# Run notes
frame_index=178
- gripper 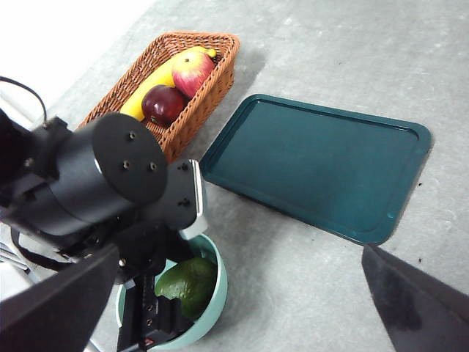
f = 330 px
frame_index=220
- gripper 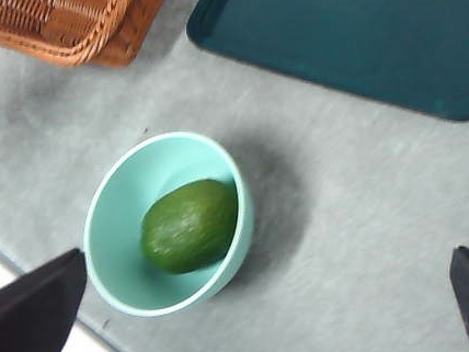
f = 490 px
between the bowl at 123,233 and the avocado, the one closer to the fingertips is the avocado.
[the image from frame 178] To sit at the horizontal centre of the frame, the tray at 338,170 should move left.
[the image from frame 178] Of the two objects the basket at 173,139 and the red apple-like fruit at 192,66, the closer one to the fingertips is the basket.
